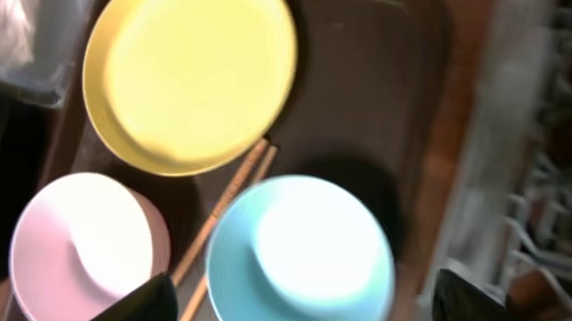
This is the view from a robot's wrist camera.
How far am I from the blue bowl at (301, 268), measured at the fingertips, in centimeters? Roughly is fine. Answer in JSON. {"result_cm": 19}
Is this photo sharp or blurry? The photo is quite blurry, with soft edges throughout.
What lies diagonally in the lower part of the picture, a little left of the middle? Two thin wooden sticks, like chopsticks
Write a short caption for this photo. Yellow, pink and blue dishes sit close together on a dark brown surface.
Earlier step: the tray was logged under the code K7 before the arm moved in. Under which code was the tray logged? The tray was logged under the code K7.
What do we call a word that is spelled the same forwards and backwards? It is called a palindrome.
